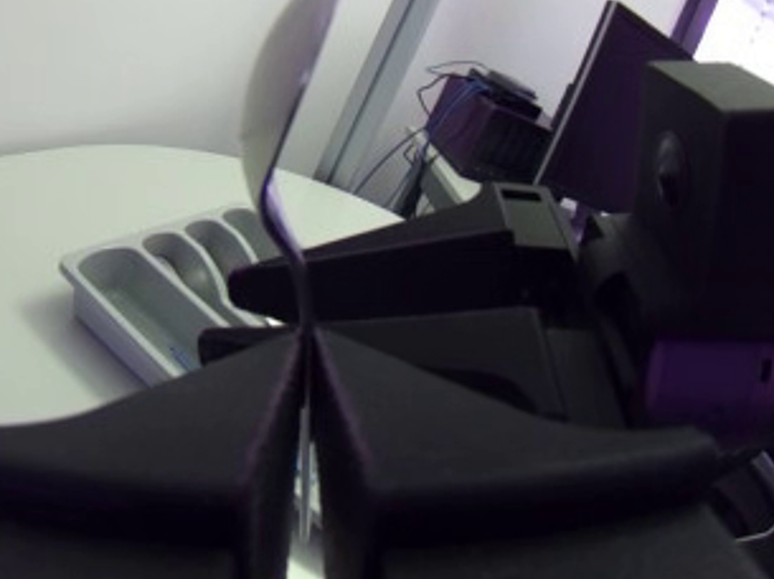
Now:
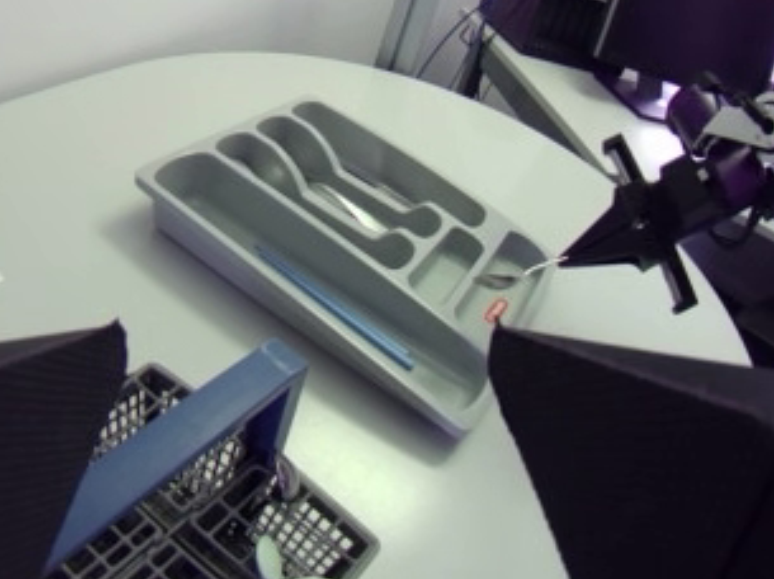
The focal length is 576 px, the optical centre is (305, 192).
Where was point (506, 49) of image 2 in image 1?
[446, 171]
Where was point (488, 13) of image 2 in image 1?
[433, 134]
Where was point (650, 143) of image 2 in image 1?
hidden
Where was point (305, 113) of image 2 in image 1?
[235, 220]
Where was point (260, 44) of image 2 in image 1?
[203, 142]
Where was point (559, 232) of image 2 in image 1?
hidden
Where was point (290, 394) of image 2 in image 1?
hidden
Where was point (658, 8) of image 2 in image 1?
[601, 140]
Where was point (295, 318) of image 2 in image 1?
hidden
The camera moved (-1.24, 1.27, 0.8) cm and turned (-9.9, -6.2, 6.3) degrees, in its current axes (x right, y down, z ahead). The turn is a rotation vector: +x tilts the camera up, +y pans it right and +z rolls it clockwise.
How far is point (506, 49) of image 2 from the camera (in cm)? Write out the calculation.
In image 1: (446, 171)
Lens distortion: too large to triangulate
Depth by eye ≈ 129.2 cm
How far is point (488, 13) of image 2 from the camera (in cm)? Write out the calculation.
In image 1: (433, 134)
Lens distortion: too large to triangulate
Depth by eye ≈ 136.0 cm
